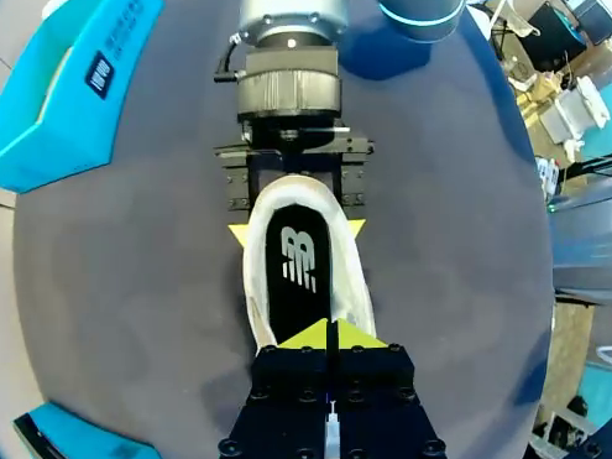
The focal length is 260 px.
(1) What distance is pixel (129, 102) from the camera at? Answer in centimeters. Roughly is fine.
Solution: 29 cm
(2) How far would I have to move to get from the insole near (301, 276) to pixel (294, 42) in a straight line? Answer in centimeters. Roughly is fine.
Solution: 20 cm
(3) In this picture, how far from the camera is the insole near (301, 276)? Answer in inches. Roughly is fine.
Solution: 9 in
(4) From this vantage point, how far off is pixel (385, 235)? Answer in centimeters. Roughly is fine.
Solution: 27 cm
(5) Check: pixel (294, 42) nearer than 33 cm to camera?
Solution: yes
